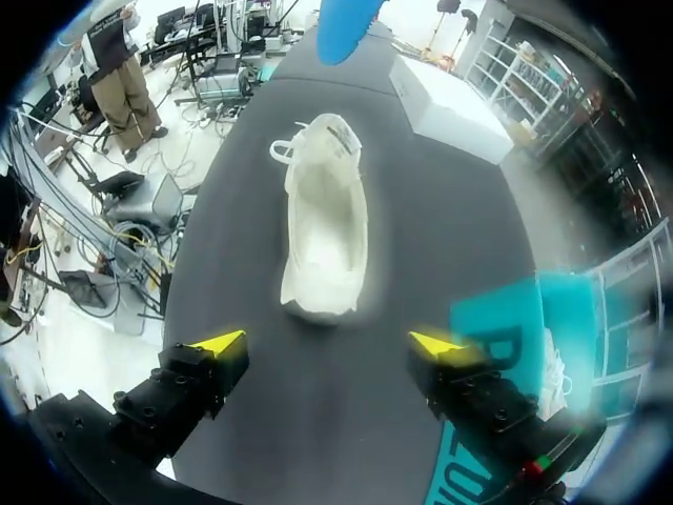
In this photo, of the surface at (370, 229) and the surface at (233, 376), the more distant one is the surface at (370, 229).
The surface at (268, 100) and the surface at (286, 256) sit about 39.9 centimeters from each other.
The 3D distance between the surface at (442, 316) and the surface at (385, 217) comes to 17.2 centimeters.
